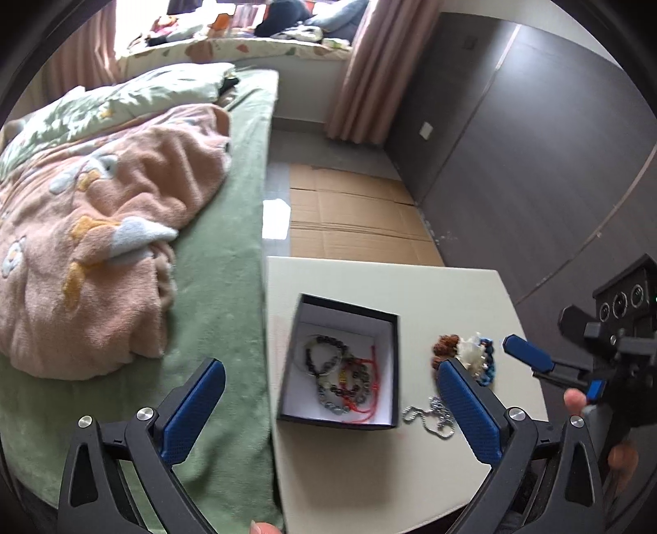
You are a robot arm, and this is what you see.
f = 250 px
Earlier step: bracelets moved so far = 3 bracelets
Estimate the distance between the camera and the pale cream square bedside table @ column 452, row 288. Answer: 0.376 meters.
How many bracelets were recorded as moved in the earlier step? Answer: The earlier step recorded 3 bracelets moved.
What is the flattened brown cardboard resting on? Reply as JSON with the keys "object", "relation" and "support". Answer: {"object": "flattened brown cardboard", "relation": "on", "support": "floor"}
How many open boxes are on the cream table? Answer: There is one open box on the table.
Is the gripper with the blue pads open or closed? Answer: It is open.
